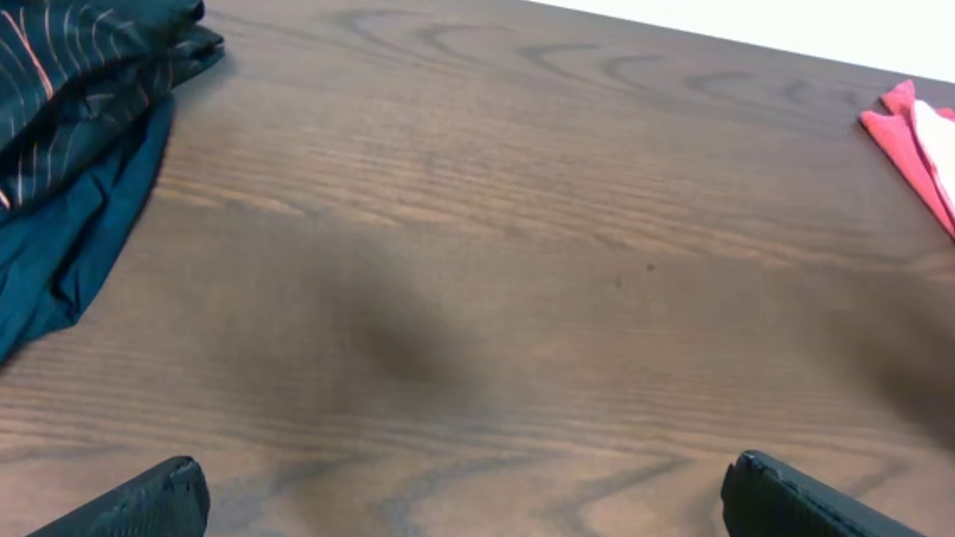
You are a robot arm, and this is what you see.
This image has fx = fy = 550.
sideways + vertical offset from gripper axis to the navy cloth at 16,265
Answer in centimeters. left 26.6 cm, then down 5.4 cm
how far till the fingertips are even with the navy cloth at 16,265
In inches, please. 8.7 in
